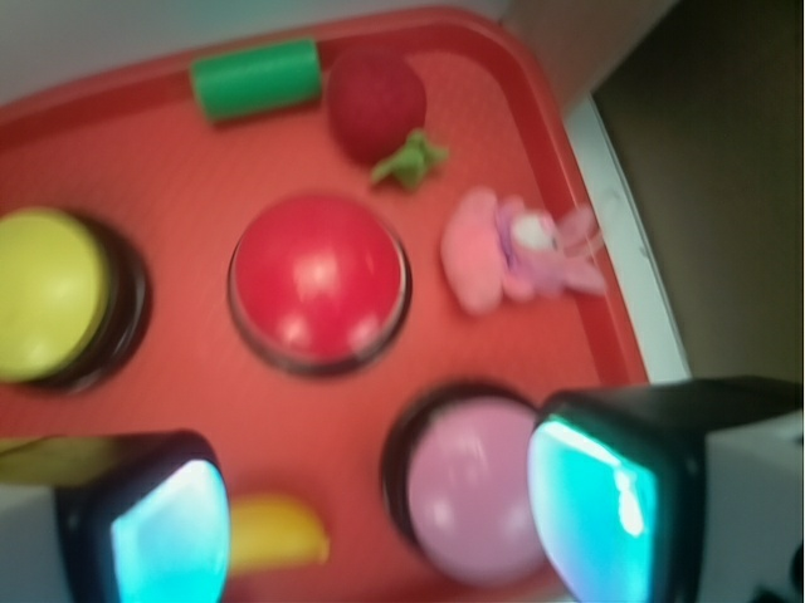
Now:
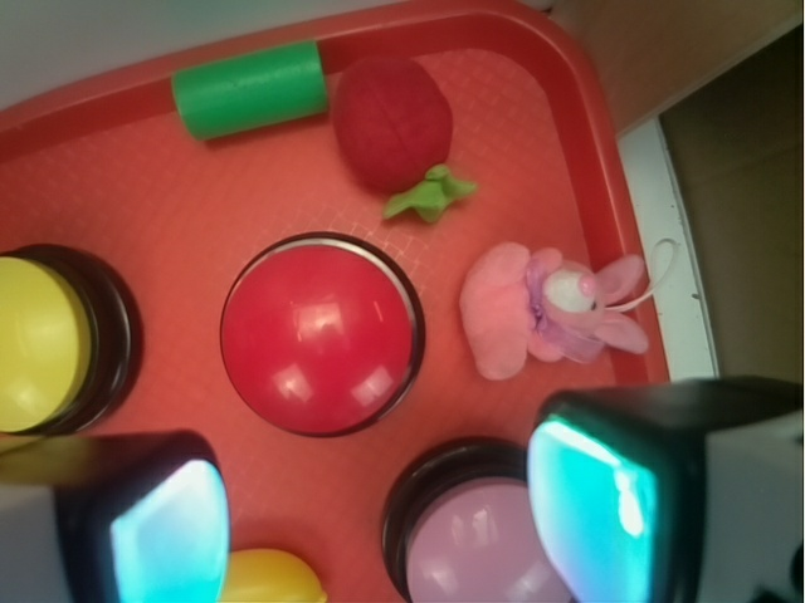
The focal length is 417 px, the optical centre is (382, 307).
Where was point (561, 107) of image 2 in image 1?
[515, 95]
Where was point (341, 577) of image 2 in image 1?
[343, 520]
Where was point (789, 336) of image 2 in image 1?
[726, 268]
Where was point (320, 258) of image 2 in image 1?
[318, 207]
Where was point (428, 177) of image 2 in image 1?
[408, 142]
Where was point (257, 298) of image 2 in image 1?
[266, 238]
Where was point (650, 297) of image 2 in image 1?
[602, 243]
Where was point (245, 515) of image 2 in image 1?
[250, 465]
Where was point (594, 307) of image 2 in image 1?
[555, 245]
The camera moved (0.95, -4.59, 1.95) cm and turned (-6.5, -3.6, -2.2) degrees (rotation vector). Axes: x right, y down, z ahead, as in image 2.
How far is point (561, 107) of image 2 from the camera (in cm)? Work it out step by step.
Match in image 1: (515, 95)
Lens distortion: small
With the camera's turn undone = (515, 95) rotated by (6.5, 3.6, 2.2) degrees = (565, 32)
Parallax in y = 32 - 107 = -75 px
Pixels from centre = 32 - 307 = -275 px
Depth = (focal length * move down - pixels from centre * move ahead) / parallax = (417 * (-4.59) - (-275) * 1.95) / (-75) = (-1914.03 - (-536.25)) / (-75) = -1377.78 / (-75) = 18.4 cm
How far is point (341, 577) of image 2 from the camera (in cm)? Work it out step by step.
Match in image 1: (343, 520)
Lens distortion: too large to triangulate
Estimated depth: about 18.5 cm
